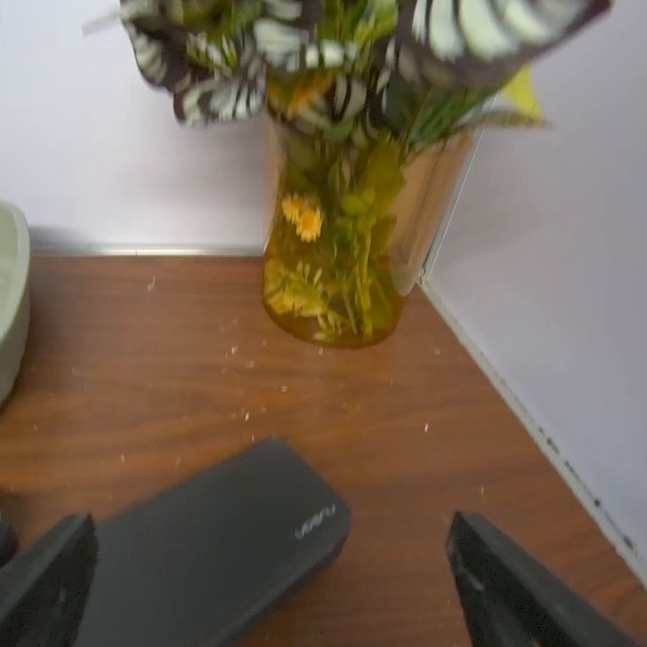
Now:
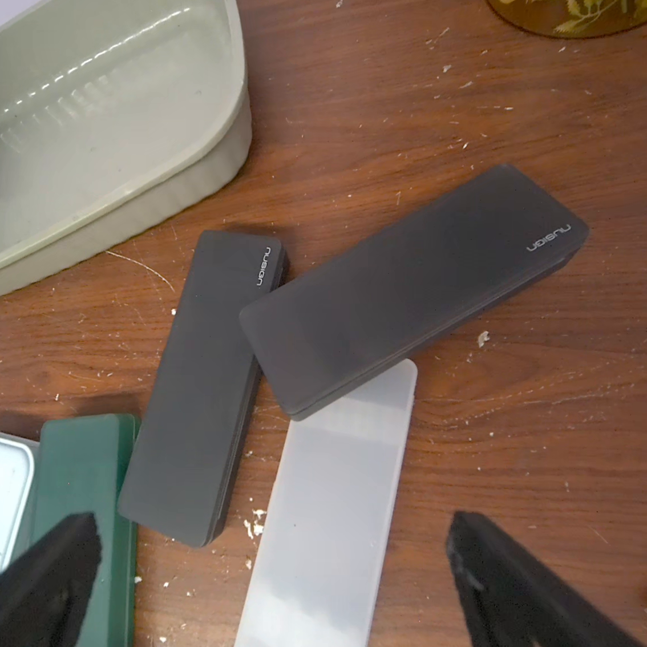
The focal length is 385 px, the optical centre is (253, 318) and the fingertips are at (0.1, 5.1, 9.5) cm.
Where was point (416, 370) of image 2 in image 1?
out of view
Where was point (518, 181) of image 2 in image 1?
[290, 457]
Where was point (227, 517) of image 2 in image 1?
out of view
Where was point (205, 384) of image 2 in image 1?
out of view
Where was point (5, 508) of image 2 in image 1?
out of view
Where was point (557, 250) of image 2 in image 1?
[325, 537]
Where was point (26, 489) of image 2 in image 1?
out of view
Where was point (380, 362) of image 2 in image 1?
out of view
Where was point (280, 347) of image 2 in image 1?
out of view
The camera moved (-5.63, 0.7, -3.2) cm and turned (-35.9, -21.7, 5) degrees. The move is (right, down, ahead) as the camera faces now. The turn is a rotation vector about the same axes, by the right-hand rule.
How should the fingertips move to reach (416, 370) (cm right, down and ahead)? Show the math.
In image 1: out of view, so can't triangulate
Depth ≈ 22.5 cm
Right of the camera ≈ 9.5 cm
Down from the camera ≈ 2.8 cm
From the fingertips = (right, down, depth) − fingertips = (9.5, 2.8, 22.5) − (0.1, 5.1, 9.5) = (9.4, -2.3, 13.0) cm
Between the fingers? no
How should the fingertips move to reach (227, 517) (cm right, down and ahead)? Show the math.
In image 1: out of view, so can't triangulate
Depth ≈ 25.6 cm
Right of the camera ≈ -1.7 cm
Down from the camera ≈ 12.4 cm
From the fingertips = (right, down, depth) − fingertips = (-1.7, 12.4, 25.6) − (0.1, 5.1, 9.5) = (-1.8, 7.3, 16.1) cm
Between the fingers? no
